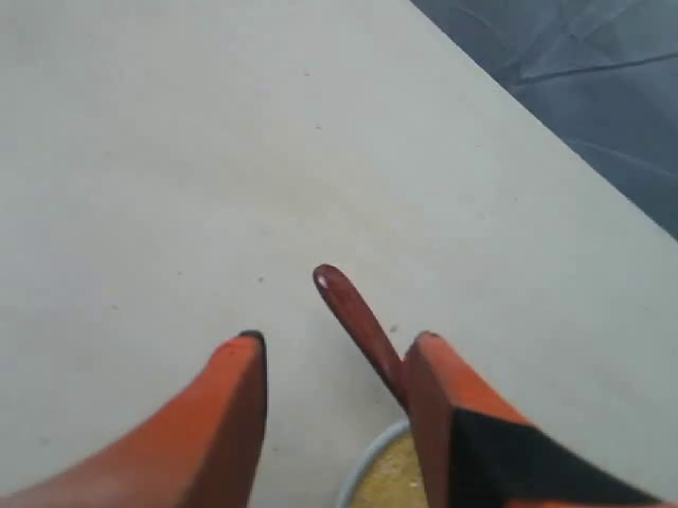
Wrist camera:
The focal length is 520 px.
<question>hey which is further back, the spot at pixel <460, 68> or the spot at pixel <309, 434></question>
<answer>spot at pixel <460, 68></answer>
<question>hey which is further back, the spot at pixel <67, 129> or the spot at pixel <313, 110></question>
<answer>spot at pixel <313, 110></answer>
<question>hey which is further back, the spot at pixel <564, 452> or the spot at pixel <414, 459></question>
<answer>spot at pixel <414, 459></answer>
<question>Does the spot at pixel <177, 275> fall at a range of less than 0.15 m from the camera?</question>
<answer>no</answer>
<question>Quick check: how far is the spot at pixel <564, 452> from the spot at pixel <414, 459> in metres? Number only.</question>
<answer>0.17</answer>
